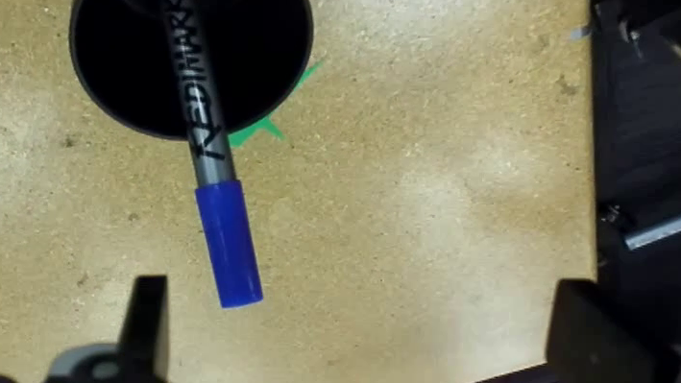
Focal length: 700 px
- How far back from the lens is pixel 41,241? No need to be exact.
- Approximately 42cm
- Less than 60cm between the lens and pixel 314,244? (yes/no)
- Yes
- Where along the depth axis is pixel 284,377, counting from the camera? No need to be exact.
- Approximately 59cm
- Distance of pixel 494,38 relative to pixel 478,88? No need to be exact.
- Approximately 3cm
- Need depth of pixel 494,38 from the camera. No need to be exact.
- Approximately 38cm
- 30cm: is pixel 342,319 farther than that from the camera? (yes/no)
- Yes
